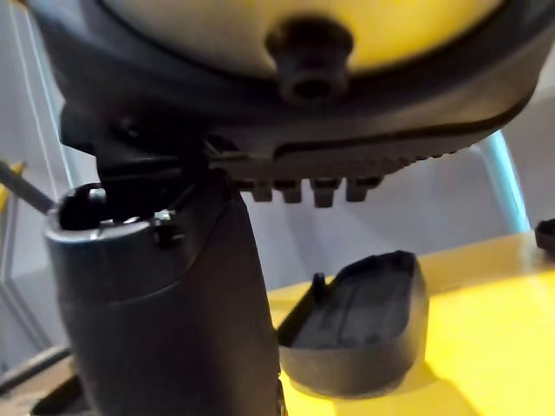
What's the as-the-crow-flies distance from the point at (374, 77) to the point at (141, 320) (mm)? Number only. 65
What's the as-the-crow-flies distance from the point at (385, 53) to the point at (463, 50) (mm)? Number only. 15
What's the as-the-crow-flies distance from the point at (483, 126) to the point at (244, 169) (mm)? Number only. 62
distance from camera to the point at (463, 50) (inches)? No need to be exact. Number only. 2
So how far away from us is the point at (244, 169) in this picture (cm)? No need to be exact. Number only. 7
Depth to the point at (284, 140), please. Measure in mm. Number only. 61
